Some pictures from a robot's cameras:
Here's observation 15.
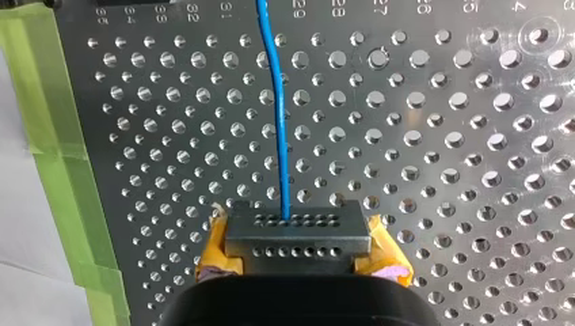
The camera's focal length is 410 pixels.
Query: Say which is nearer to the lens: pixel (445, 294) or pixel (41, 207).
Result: pixel (445, 294)
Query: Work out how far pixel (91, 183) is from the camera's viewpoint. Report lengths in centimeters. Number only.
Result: 29.5
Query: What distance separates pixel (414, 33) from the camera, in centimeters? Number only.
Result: 19.5
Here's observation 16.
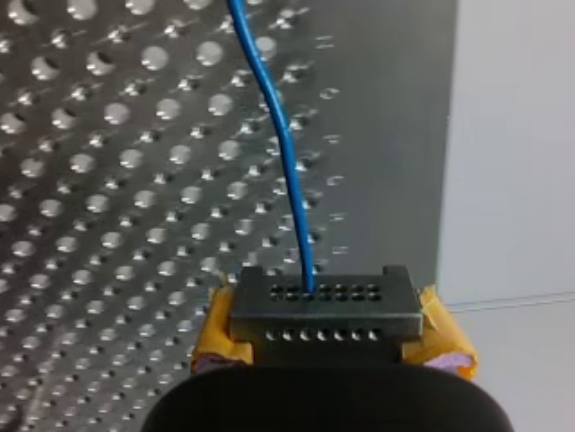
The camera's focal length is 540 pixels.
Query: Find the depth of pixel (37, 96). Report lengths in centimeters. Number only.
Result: 21.1
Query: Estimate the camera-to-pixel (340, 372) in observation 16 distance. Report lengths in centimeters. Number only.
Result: 8.2
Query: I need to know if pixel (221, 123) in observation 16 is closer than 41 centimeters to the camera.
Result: yes
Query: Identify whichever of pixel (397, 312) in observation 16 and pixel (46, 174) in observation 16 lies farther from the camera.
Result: pixel (46, 174) in observation 16
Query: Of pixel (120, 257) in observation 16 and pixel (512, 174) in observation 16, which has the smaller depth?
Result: pixel (120, 257) in observation 16
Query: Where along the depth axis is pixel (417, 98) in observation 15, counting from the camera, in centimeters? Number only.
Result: 20.7
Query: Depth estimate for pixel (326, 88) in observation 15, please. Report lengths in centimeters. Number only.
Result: 21.8
